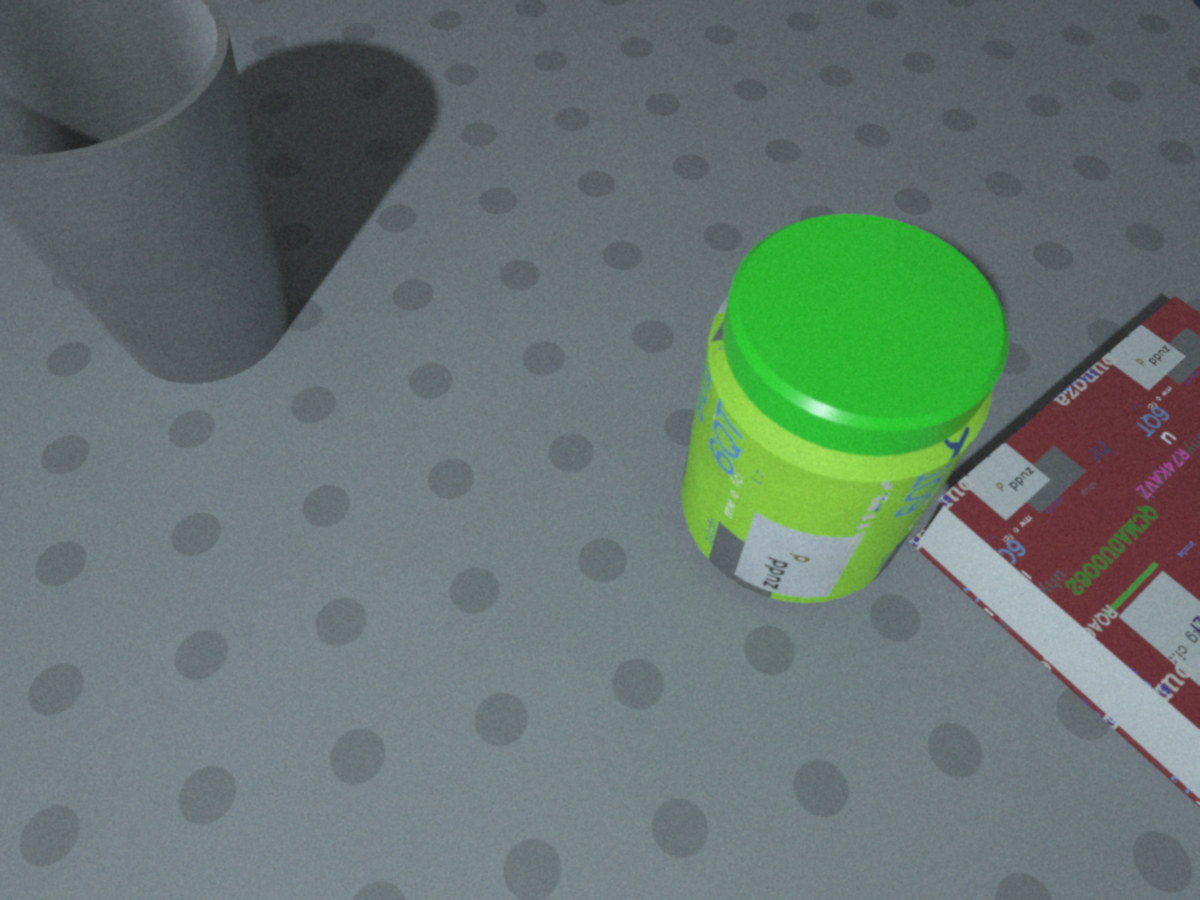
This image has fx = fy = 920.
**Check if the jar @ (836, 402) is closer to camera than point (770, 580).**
yes

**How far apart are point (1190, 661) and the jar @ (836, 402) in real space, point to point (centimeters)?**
approximately 13.5 cm

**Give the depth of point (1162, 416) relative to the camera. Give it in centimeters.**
approximately 29.3 cm

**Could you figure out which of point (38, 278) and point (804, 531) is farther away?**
point (38, 278)

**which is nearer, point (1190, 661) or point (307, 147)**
point (1190, 661)

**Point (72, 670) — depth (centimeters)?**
approximately 27.5 cm

